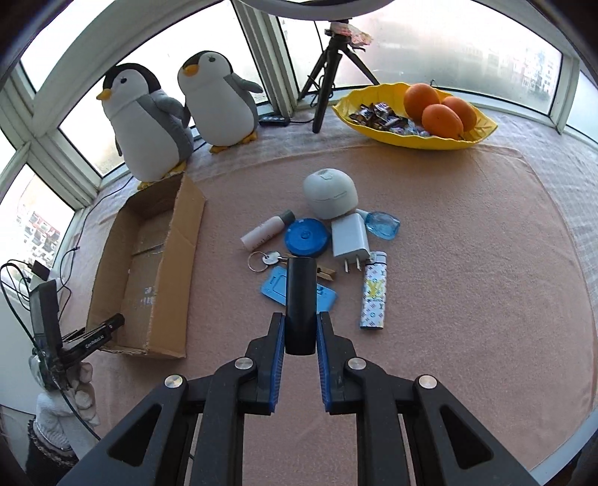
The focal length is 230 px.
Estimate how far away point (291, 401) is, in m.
0.194
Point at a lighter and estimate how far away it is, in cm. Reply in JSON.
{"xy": [373, 290], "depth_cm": 21.8}
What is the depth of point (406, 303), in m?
0.214
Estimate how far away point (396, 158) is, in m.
0.305
